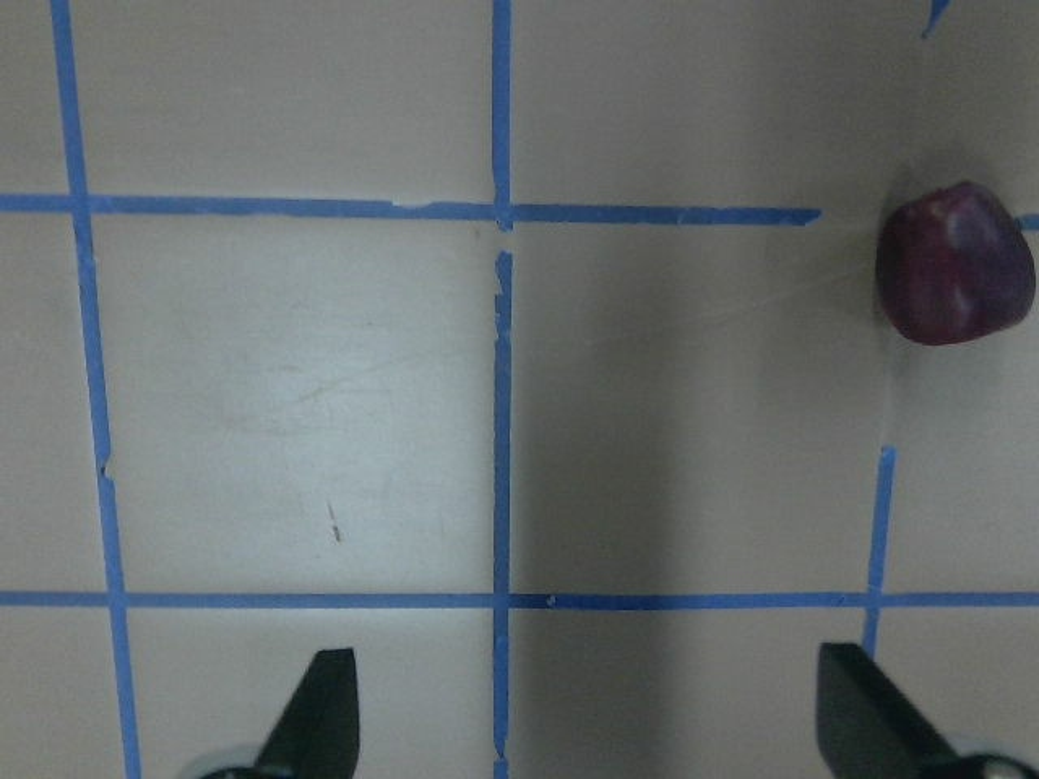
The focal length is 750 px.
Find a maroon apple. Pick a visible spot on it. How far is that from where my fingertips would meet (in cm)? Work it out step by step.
Where the fingertips would meet: pixel (582, 662), depth ≈ 16.0 cm
Maroon apple: pixel (953, 258), depth ≈ 38.6 cm
Forward = object depth - fingertip depth = 38.6 - 16.0 = 22.6 cm
Right of the fingertips ≈ 20.8 cm
Down from the fingertips ≈ -12.6 cm
Total distance = √(forward² + right² + down²) = √(22.6² + 20.8² + (-12.6)²) = 33.2 cm
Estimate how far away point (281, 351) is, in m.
0.44
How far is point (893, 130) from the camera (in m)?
0.43
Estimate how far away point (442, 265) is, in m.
0.43
